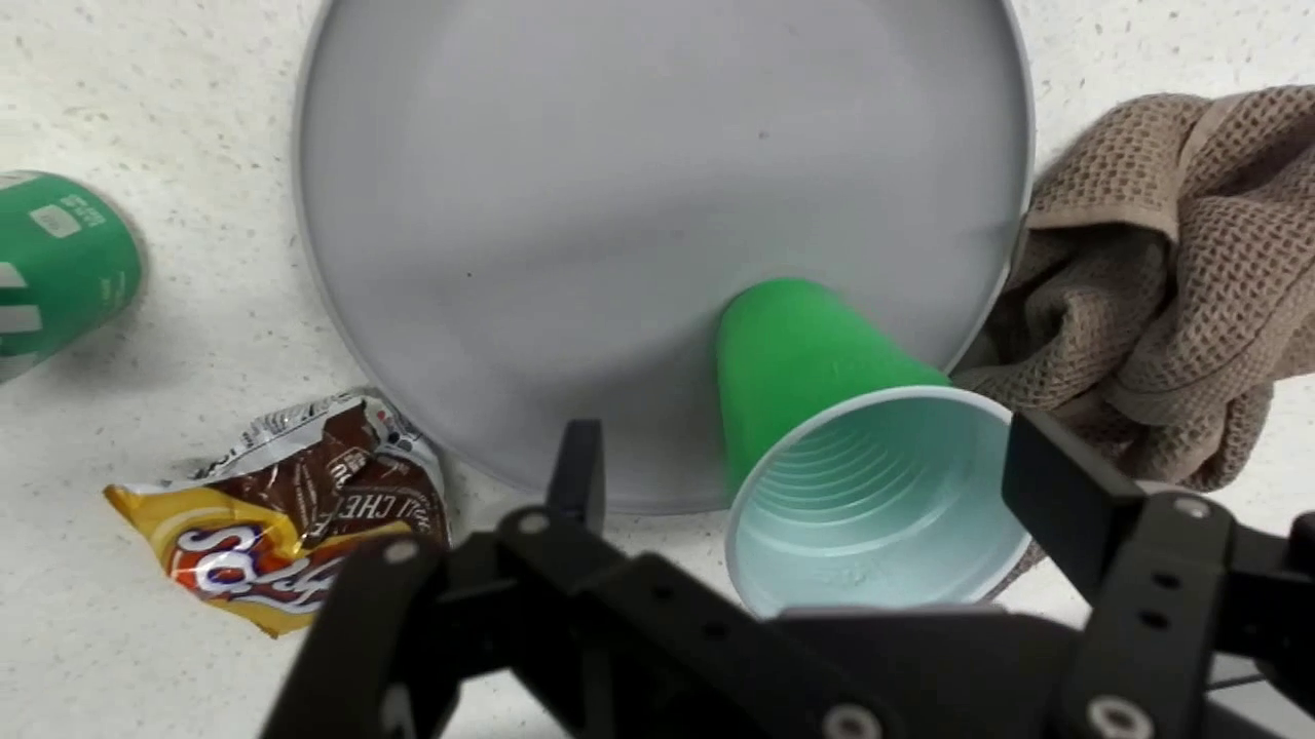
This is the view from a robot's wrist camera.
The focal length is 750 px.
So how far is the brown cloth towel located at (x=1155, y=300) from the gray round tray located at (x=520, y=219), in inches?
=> 9.0 inches.
